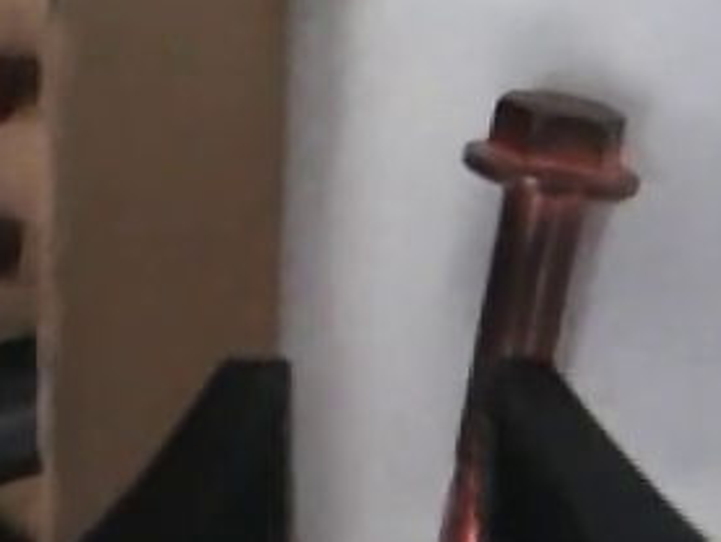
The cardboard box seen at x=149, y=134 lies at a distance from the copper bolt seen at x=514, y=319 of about 1.9 inches.
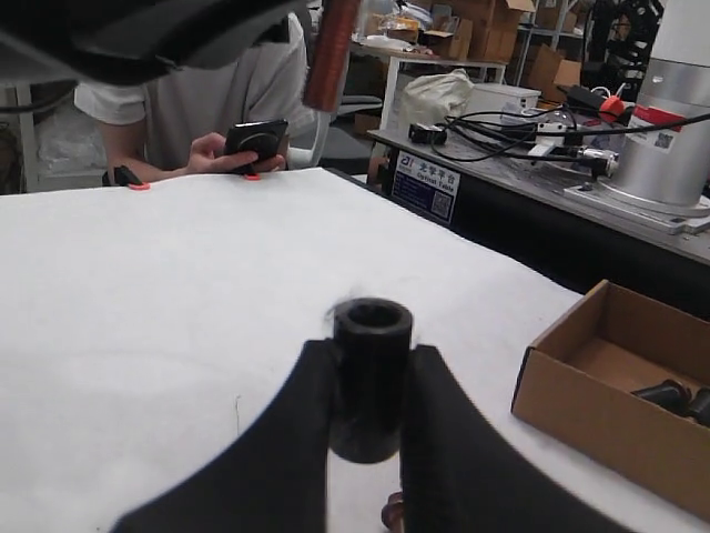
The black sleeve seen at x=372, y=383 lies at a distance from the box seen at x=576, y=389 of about 9.4 inches.
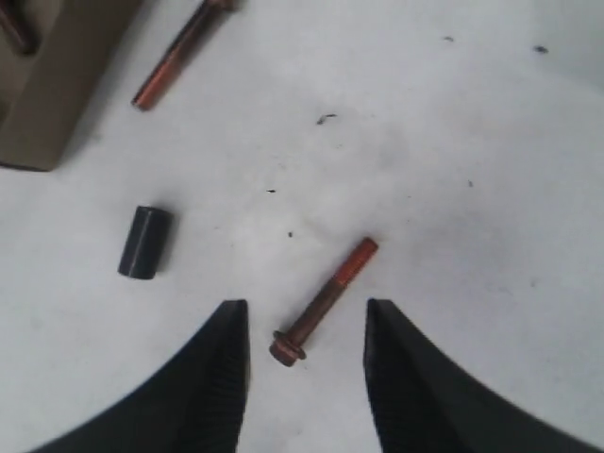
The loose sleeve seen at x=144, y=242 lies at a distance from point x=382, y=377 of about 6.0 inches.
